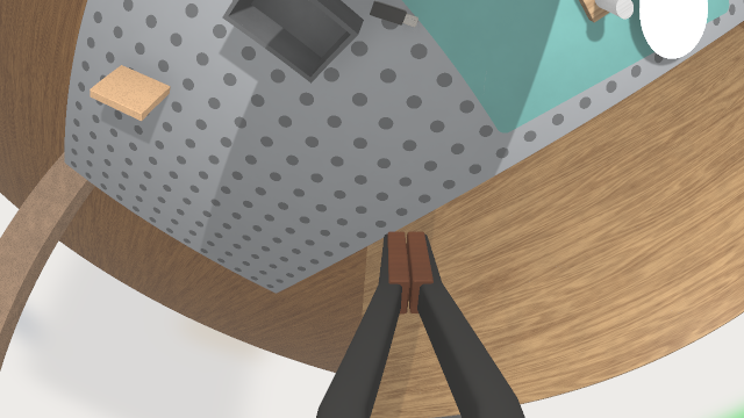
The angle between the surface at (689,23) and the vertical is 56°.
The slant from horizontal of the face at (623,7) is 1°.
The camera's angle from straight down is 47°.
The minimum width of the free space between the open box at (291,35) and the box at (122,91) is 179 mm.
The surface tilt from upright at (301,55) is 0°.
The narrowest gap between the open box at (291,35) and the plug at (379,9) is 11 mm.
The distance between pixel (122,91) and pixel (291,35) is 255 mm.
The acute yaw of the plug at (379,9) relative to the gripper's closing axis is 19°.
